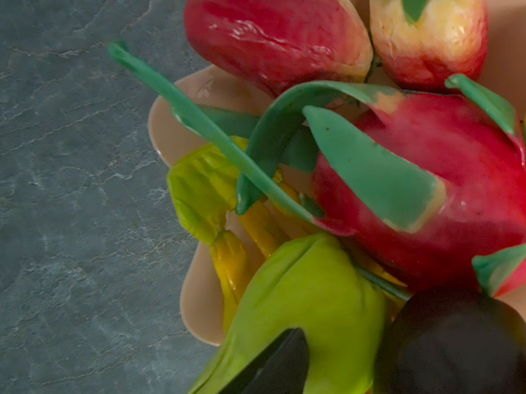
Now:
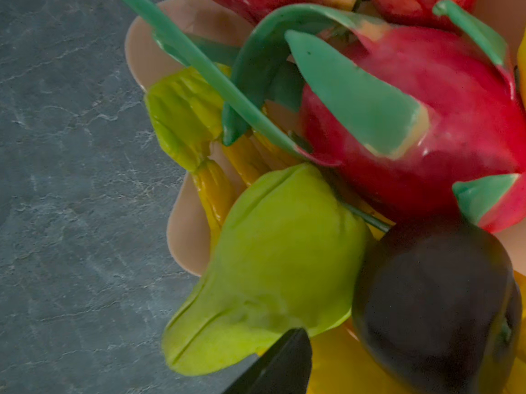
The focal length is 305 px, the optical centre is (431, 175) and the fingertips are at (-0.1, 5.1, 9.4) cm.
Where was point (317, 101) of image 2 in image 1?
[333, 172]
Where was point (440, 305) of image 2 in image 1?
[464, 386]
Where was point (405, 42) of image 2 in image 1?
[419, 114]
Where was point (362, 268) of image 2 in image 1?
[382, 341]
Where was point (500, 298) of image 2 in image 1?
[525, 379]
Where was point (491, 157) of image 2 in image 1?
[506, 224]
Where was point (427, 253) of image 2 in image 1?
[450, 334]
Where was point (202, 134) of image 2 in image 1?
[220, 206]
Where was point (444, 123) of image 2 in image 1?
[460, 193]
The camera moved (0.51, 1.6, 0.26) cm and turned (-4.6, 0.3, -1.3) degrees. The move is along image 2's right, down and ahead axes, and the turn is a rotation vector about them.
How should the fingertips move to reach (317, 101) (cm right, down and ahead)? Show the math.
Match in image 1: (333, 172)
Lens distortion: small, but non-square pixels can throw off triangulation
Estimated depth ≈ 12.3 cm
Right of the camera ≈ -4.6 cm
Down from the camera ≈ -2.8 cm
Offset = (right, down, depth) − fingertips = (-4.6, -2.8, 12.3) − (-0.1, 5.1, 9.4) = (-4.5, -7.9, 2.9) cm
Would closing now pinch that exact spot? no
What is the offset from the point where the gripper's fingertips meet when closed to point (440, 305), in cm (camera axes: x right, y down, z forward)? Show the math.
Match in image 1: (464, 386)
Lens distortion: small, but non-square pixels can throw off triangulation
Estimated depth ≈ 9.4 cm
Right of the camera ≈ 0.3 cm
Down from the camera ≈ 3.7 cm
Offset = (right, down, depth) − fingertips = (0.3, 3.7, 9.4) − (-0.1, 5.1, 9.4) = (0.4, -1.4, 0.0) cm
Would closing now pinch that exact spot? maybe
